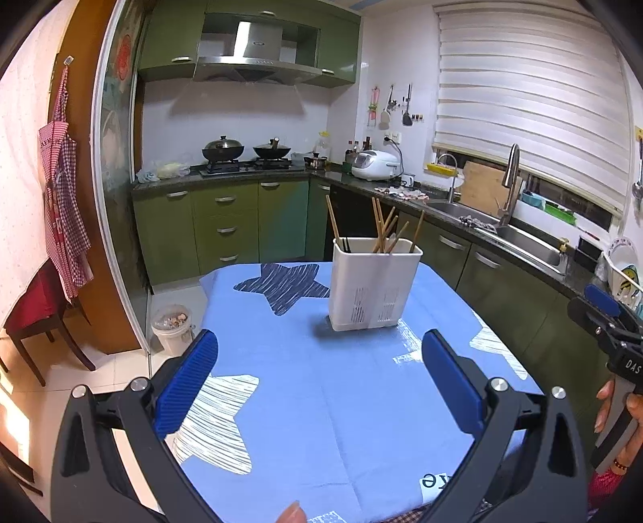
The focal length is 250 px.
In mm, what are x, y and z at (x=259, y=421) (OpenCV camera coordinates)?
(-78, 202, 266)

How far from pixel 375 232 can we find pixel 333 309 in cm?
95.9

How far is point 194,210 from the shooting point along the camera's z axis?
56.65 inches

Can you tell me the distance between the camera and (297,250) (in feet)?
6.69

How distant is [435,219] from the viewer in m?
0.95

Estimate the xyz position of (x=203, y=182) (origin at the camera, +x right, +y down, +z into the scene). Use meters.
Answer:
(-0.735, -0.518, 1.388)

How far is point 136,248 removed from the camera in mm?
1299

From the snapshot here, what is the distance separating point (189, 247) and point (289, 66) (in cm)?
147.2

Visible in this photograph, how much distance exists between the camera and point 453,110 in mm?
1243

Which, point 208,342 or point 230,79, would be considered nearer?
point 208,342

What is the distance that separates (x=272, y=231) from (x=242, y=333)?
4.869 feet

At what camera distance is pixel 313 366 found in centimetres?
35.8

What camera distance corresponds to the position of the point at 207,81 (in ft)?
4.76

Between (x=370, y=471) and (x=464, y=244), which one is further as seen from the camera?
(x=464, y=244)

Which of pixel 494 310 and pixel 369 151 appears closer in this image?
pixel 494 310

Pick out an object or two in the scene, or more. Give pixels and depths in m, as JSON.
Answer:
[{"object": "white utensil caddy", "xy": [372, 284], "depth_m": 0.388}, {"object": "blue star-print tablecloth", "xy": [306, 423], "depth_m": 0.271}]

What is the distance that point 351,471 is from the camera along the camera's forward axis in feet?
0.69

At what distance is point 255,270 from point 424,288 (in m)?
0.42
